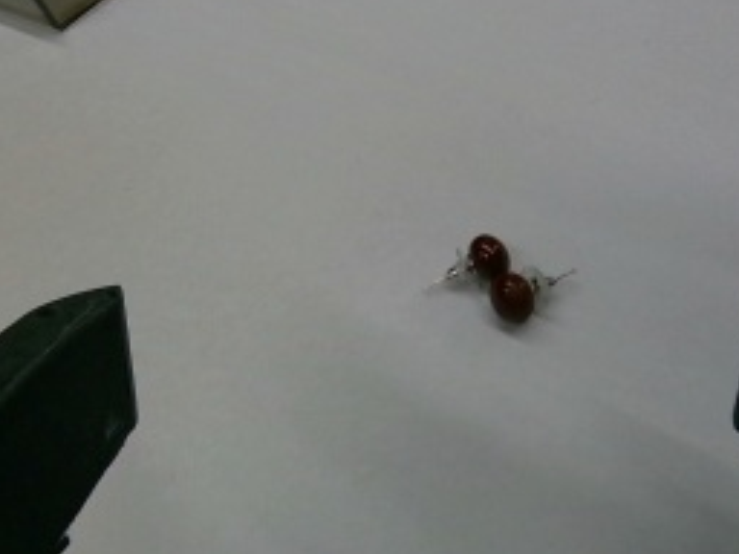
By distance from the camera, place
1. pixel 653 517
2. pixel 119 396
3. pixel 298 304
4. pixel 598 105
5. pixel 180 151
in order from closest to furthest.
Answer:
pixel 119 396 < pixel 653 517 < pixel 298 304 < pixel 598 105 < pixel 180 151

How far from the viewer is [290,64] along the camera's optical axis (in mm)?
224

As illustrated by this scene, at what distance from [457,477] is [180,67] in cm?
18.7

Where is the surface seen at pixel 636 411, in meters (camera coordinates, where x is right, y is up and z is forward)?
(0.053, -0.027, 0.125)

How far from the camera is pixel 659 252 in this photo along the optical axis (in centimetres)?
14.6

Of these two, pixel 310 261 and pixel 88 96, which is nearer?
pixel 310 261

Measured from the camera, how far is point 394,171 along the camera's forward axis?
0.590 ft

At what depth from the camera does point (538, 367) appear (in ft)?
0.442

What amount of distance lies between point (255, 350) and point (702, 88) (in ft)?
0.472

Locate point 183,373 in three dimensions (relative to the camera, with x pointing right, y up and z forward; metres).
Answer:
(-0.045, -0.023, 0.152)

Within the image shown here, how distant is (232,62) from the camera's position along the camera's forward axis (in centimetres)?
23.3

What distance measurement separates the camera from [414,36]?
219mm

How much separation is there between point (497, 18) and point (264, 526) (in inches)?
7.06

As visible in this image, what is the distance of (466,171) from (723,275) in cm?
6.9

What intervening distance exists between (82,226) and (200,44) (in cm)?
9.5

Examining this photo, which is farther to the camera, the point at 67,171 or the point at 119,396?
the point at 67,171

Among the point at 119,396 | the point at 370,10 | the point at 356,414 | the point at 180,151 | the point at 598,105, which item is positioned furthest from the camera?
the point at 370,10

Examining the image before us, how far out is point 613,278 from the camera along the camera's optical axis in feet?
0.473

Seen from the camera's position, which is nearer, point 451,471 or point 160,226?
point 451,471

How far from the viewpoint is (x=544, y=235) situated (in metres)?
0.156

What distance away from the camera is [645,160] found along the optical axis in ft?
0.538

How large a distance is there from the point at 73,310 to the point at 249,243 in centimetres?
9.5

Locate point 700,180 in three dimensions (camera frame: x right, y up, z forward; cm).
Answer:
(8.3, 2.4, 15.6)
